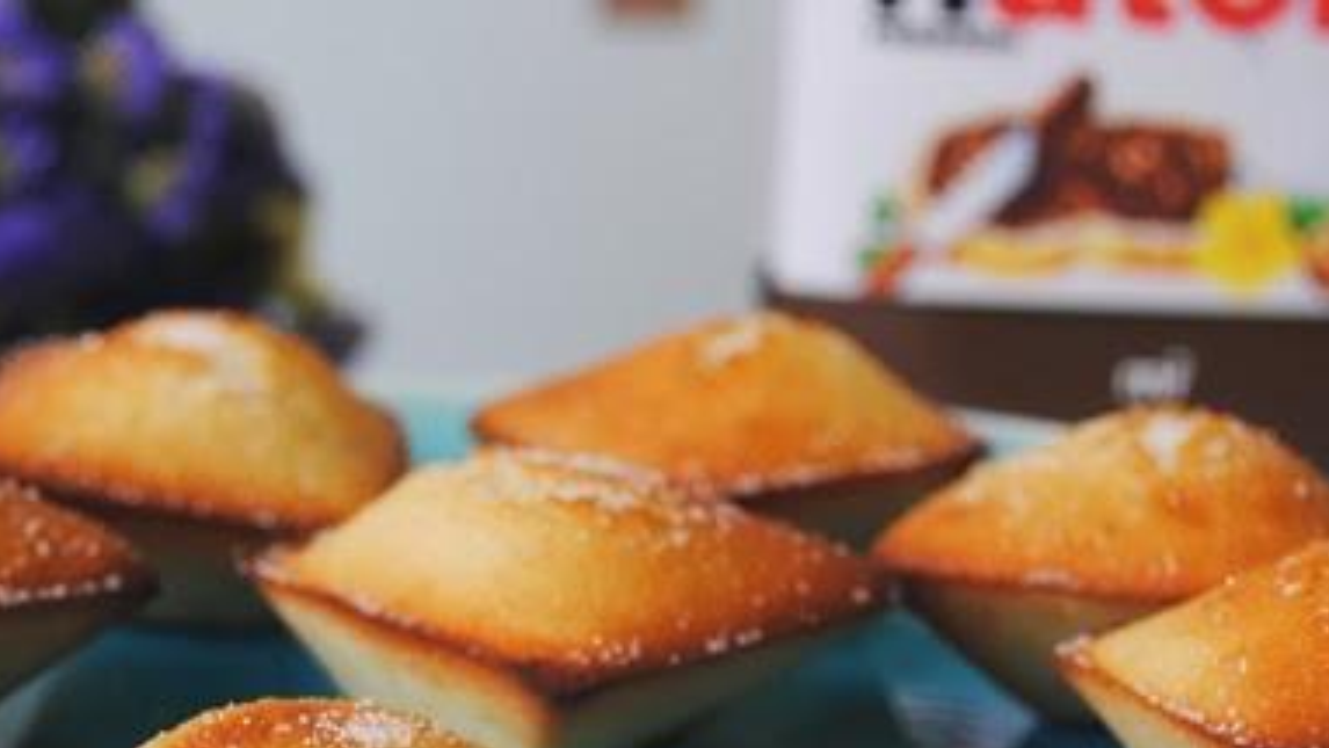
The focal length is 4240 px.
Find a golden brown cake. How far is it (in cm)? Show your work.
Location: (561, 600)
Edge pixels: (269, 600), (874, 600)
Apparent size = 874 - 269 = 605 px
True size ≈ 6.4 cm
Depth = focal length · true size / apparent size = 4240 · 6.4 / 605 = 44.9 cm
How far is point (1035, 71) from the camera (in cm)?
62.3
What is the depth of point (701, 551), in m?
0.454
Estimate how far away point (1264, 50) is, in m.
0.619
